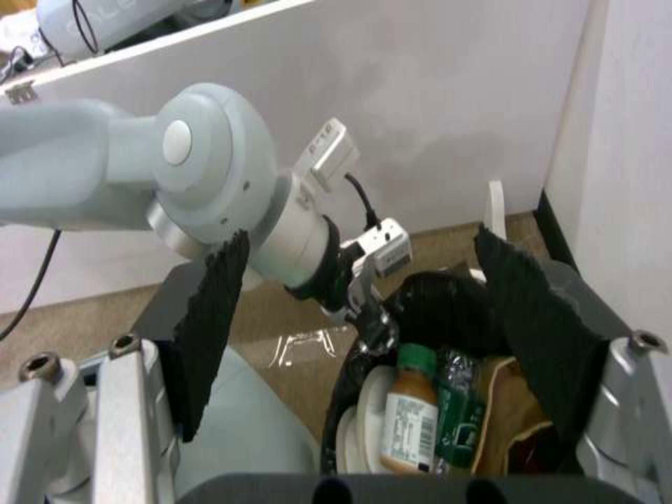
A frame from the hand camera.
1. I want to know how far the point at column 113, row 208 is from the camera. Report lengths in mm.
316
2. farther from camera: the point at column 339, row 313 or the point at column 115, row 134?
point at column 339, row 313
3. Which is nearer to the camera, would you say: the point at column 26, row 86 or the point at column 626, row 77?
point at column 626, row 77
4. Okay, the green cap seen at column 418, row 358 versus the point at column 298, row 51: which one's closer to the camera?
green cap seen at column 418, row 358
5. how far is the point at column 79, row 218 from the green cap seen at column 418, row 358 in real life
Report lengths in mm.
366
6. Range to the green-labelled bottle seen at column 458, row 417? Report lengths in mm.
392
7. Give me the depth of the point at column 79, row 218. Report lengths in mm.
318
